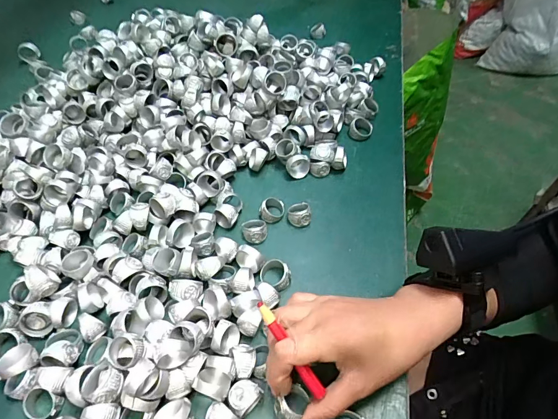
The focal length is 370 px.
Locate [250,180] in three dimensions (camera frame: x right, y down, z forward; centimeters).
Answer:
(-3.2, -3.3, 42.1)

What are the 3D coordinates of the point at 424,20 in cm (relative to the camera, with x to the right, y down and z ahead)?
(36.4, -47.2, 93.7)

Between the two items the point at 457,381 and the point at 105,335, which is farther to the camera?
the point at 457,381

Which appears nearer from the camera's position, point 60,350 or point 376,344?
point 376,344

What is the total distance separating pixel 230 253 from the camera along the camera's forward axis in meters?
0.342

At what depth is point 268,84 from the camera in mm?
450

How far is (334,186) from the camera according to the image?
416mm

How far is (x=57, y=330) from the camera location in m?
0.305

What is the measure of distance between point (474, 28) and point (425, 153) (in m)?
1.375

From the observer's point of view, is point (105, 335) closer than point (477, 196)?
Yes

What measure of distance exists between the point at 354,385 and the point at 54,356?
8.68 inches

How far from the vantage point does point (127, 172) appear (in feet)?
1.316

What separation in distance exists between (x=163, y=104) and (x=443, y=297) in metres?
0.355

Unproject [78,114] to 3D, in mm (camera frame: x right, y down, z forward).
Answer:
(-244, -116, 449)

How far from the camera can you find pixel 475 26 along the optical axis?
6.326ft

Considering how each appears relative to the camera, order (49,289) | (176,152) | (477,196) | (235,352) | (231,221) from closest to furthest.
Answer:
1. (235,352)
2. (49,289)
3. (231,221)
4. (176,152)
5. (477,196)

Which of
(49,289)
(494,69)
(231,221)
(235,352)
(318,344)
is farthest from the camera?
(494,69)

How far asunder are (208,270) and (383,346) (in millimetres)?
158

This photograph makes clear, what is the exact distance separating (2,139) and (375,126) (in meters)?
0.430

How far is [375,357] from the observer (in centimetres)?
24.1

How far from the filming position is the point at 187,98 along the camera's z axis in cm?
41.5

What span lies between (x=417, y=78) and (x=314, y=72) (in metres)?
0.419

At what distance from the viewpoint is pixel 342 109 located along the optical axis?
0.460 metres
